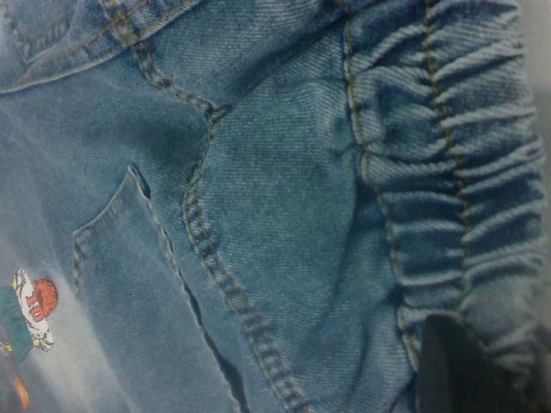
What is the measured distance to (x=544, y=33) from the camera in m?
0.10

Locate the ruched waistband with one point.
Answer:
(448, 155)

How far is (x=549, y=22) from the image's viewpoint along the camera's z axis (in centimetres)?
10.2
